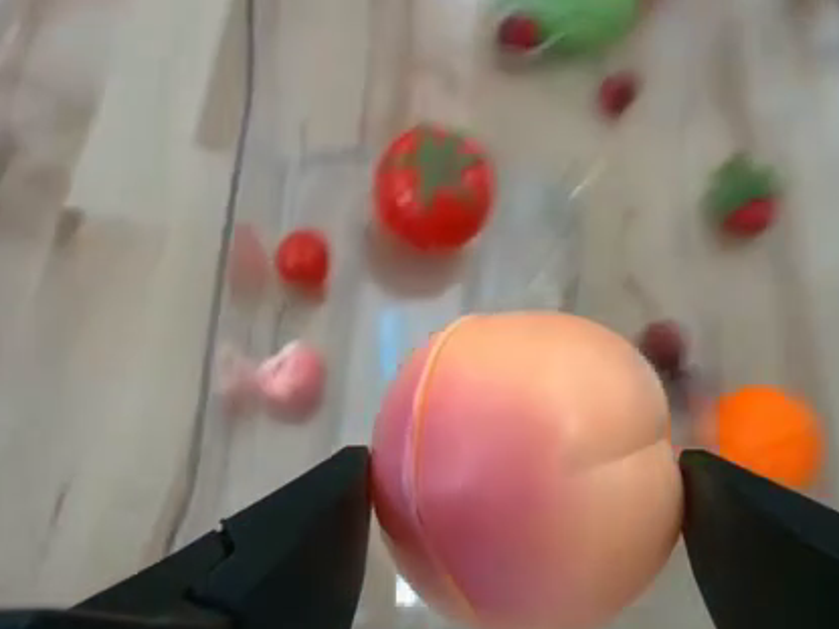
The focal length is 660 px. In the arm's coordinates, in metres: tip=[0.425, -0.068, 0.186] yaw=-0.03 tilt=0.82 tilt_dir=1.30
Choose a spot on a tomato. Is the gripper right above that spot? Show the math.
Tomato: pixel (435, 185)
Going straight down, the gripper lands at: (527, 476)
Gap right in the picture: about 0.005 m (as if seen from straight overhead; perspective puts the point's pixel left of the landing spot)
Gap up in the picture: about 0.155 m
Picture right, in the arm's axes = (cos(yaw), sin(yaw)) = (cos(-0.03), sin(-0.03)) = (1.000, -0.030)
Picture up, in the arm's axes = (-sin(yaw), cos(yaw)) = (0.030, 1.000)
Move = gap right * picture right + gap up * picture up = 0.005 * (1.000, -0.030) + 0.155 * (0.030, 1.000) = (0.010, 0.155) m
New position = tip + move = (0.425, -0.068) + (0.010, 0.155) = (0.435, 0.087) m
Length of the move = sqrt(0.010^2 + 0.155^2) = 0.155 m
Lined up (within 0.02 m)? 0.155 >= 0.02, so no
